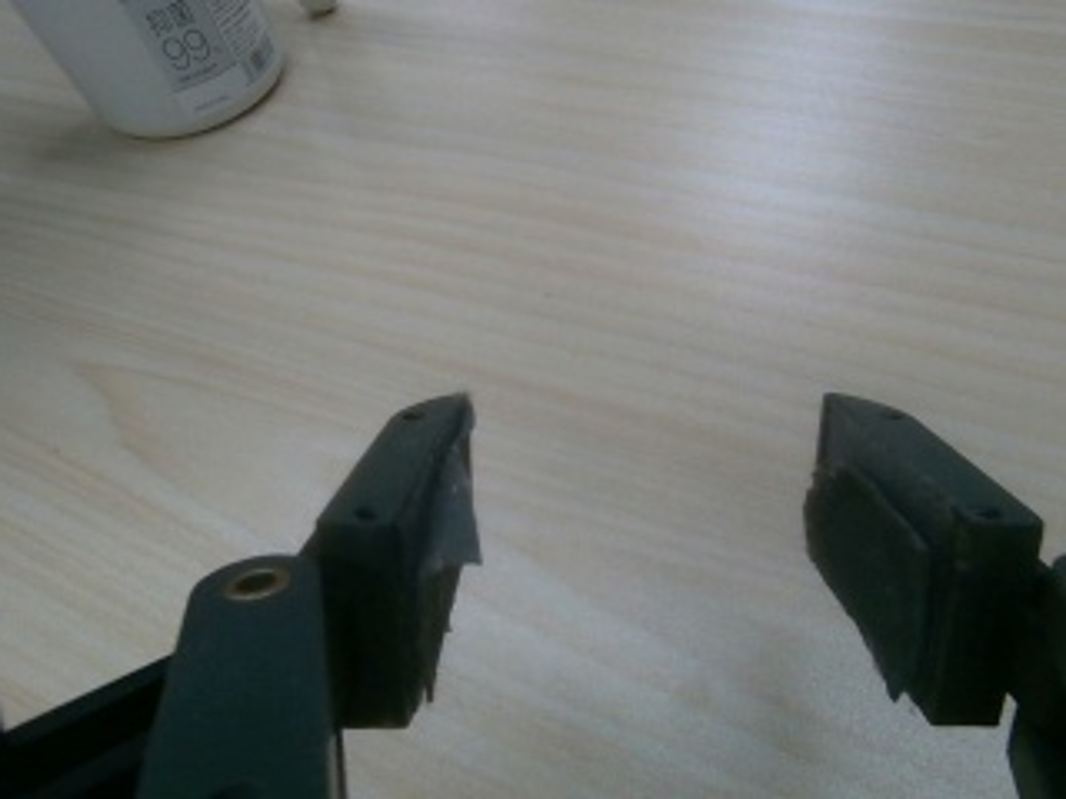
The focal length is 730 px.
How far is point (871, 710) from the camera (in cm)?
12.6
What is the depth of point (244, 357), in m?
0.19
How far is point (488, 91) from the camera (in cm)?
24.9
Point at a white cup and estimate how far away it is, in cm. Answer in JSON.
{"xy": [171, 61], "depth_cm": 23.0}
